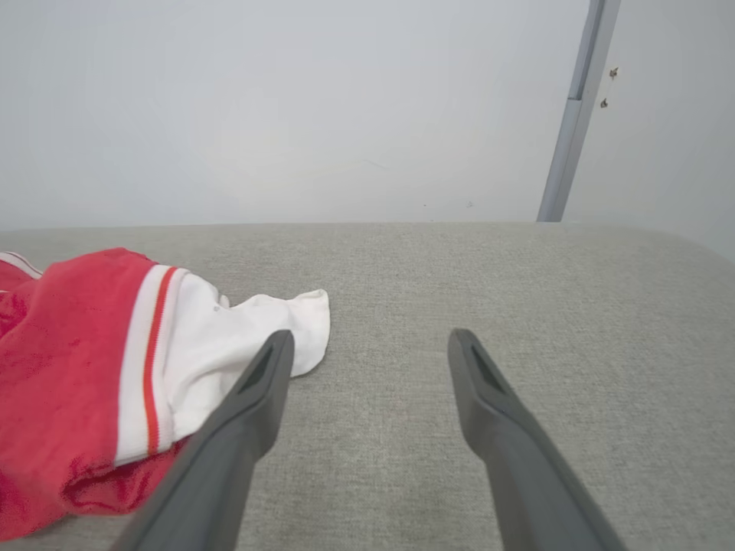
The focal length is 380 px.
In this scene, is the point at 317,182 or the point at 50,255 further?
the point at 317,182

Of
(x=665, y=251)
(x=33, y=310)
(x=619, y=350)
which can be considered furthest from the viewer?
(x=665, y=251)

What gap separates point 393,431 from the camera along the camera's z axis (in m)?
0.178

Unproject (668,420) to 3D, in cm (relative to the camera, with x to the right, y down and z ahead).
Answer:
(14.6, 7.1, 18.1)

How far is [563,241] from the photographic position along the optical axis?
1.069 feet

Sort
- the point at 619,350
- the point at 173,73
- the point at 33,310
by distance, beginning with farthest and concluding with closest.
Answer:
the point at 173,73
the point at 619,350
the point at 33,310

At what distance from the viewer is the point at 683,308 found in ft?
0.825

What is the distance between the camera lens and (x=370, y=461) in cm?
16.7

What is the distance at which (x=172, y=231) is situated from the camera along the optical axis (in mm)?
368

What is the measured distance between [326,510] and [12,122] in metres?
0.608

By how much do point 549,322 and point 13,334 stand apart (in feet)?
0.882

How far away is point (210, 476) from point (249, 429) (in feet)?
0.043

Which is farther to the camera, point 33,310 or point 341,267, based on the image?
point 341,267

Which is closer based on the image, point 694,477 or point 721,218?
point 694,477

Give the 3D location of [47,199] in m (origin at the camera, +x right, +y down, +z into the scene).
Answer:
(-0.454, -0.108, 0.511)

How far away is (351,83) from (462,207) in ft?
0.731

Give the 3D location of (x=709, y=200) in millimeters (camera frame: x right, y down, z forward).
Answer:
(513, -112, 556)

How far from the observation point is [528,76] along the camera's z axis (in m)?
0.449

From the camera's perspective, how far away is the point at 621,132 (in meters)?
0.497

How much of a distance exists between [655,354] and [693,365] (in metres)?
0.019

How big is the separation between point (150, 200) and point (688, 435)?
600mm

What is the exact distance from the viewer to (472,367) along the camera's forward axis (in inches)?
3.47

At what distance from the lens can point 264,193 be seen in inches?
20.37
